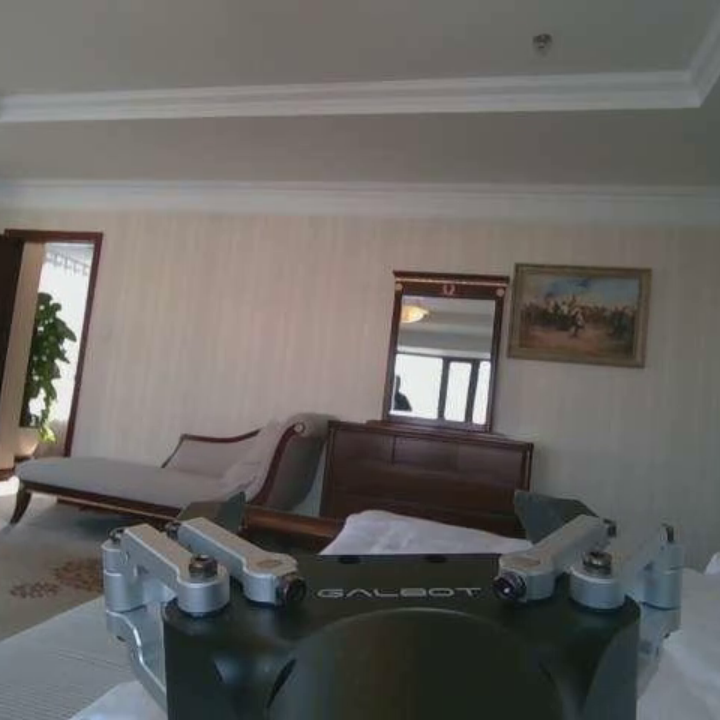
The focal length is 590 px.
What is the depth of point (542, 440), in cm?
358.3
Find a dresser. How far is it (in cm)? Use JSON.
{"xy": [447, 476], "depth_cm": 324.2}
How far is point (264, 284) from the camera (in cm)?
413.9
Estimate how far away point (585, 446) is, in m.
3.525
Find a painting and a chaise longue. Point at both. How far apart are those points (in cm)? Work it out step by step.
Painting: at (572, 314), depth ≈ 361.2 cm
Chaise longue: at (267, 464), depth ≈ 324.1 cm
Gap across the image ≈ 200.4 cm
Depth gap = 361.2 - 324.1 = 37.1 cm
Straight-line distance = √(gap across the image² + depth gap²) = √(200.4² + 37.1²) = 203.8 cm
